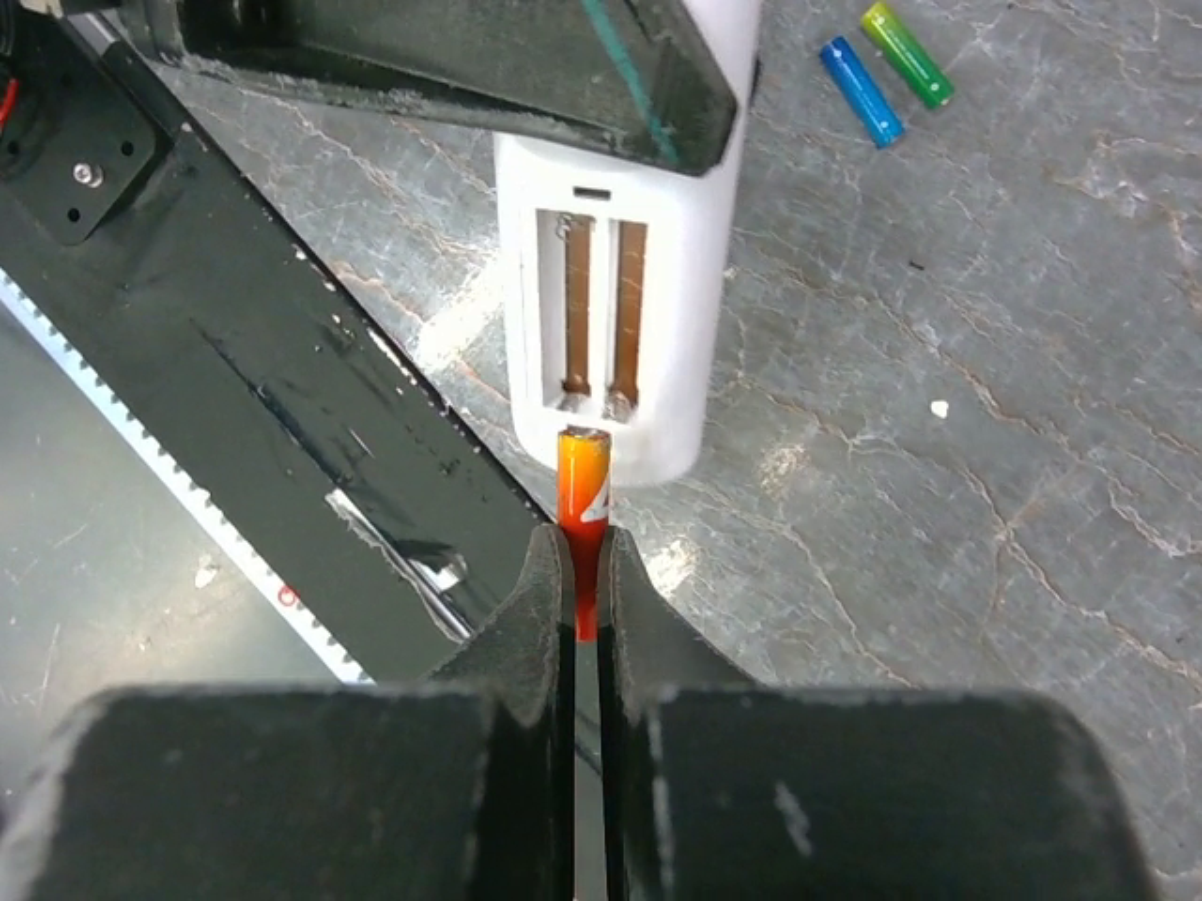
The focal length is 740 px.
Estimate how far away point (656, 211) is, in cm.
12.7
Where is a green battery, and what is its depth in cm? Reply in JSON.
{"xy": [883, 27], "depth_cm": 26.2}
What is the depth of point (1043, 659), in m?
0.295
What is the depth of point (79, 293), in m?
0.335
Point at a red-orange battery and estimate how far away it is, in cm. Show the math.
Position in the image: (583, 445)
Edges: (585, 428), (585, 641)
Span in the image = 641 - 428 = 213 px
Real span ≈ 4.2 cm
Depth = focal length · real span / span in the image = 740 · 4.2 / 213 = 14.6 cm
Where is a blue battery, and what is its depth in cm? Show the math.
Position in the image: (840, 61)
Edges: (828, 43), (893, 140)
Span in the image = √((893 - 828)² + (140 - 43)²) = 117 px
Real span ≈ 4.2 cm
Depth = focal length · real span / span in the image = 740 · 4.2 / 117 = 26.6 cm
